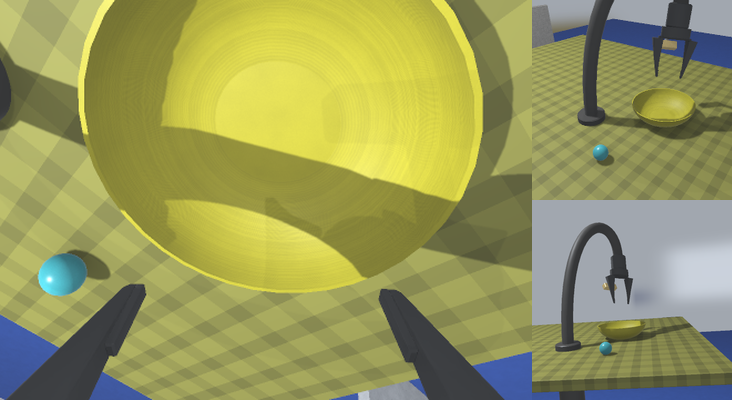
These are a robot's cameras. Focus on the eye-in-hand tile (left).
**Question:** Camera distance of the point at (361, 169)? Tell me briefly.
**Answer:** 21.1 centimeters from the camera.

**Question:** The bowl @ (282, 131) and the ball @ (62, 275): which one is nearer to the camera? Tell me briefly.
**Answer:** That would be the bowl.

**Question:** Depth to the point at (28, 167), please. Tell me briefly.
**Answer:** That's 26.6 centimeters.

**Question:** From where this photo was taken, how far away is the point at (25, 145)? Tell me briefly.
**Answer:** Maybe 25.4 centimeters.

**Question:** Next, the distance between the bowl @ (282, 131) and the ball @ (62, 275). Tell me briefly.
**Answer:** Somewhere around 24.1 centimeters.

